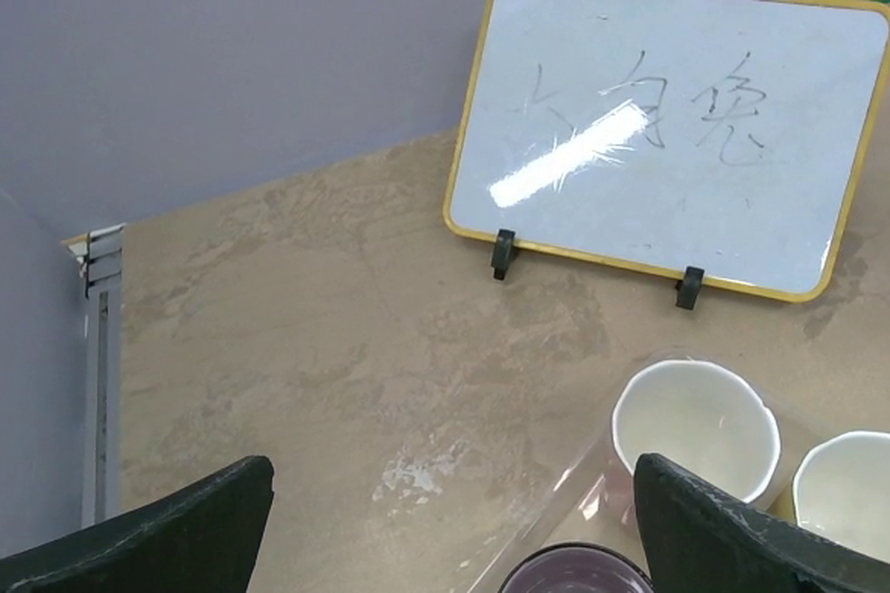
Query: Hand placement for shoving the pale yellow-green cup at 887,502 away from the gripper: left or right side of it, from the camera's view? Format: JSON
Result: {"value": "left"}
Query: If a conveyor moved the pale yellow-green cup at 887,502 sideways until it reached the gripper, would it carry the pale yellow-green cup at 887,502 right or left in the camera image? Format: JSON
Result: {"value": "left"}
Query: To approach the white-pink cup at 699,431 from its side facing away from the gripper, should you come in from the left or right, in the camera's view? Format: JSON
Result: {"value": "right"}
